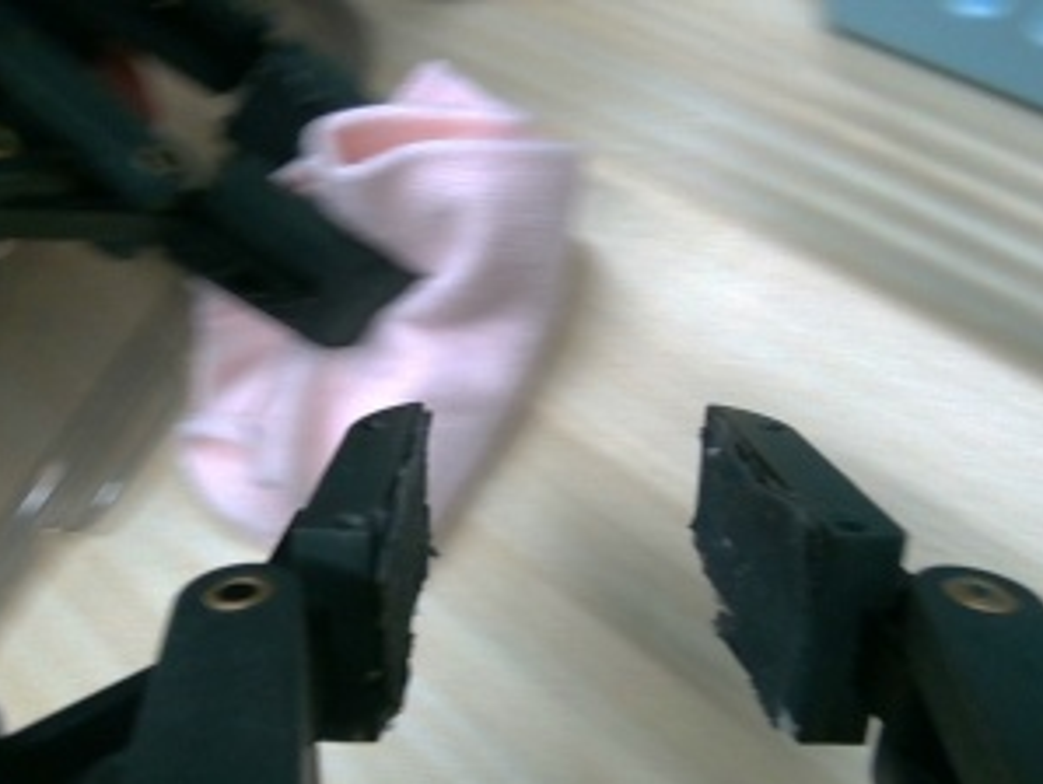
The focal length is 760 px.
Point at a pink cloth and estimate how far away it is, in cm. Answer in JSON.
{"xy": [432, 173], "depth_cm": 13.1}
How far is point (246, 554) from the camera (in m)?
0.15
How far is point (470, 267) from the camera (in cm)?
13.6
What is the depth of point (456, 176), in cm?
13.0
